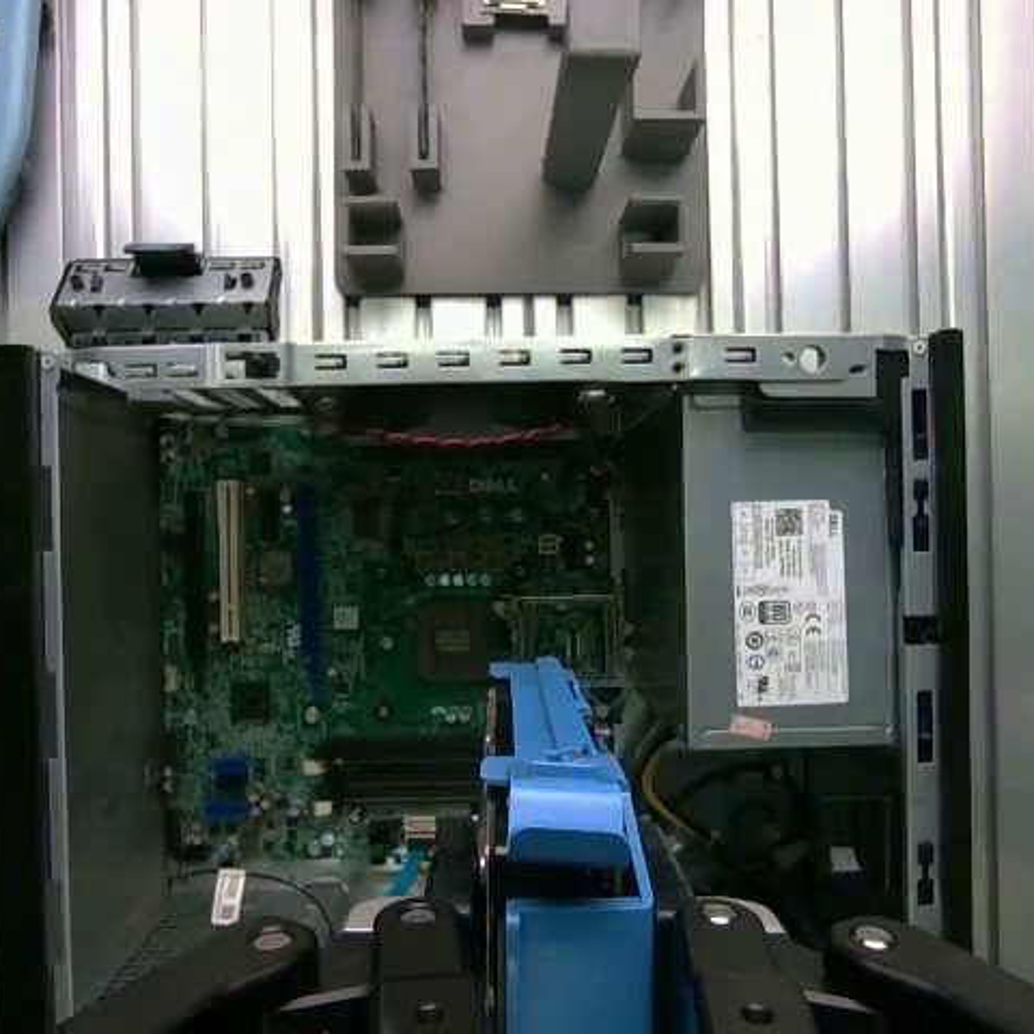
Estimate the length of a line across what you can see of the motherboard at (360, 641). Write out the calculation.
Physical size ~ 24.4 cm
Edge pixels: (164, 641), (619, 641)
Size in pixels = 619 - 164 = 455 px
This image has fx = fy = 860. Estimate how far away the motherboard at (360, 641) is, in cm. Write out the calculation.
Depth = focal length * physical size / size in pixels = 860 * 24.4 / 455 = 46.1 cm
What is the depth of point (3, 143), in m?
0.441
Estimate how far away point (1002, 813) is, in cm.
48.4
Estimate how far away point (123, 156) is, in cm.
47.9
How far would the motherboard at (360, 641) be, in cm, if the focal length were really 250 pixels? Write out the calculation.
Depth = focal length * physical size / size in pixels = 250 * 24.4 / 455 = 13.4 cm
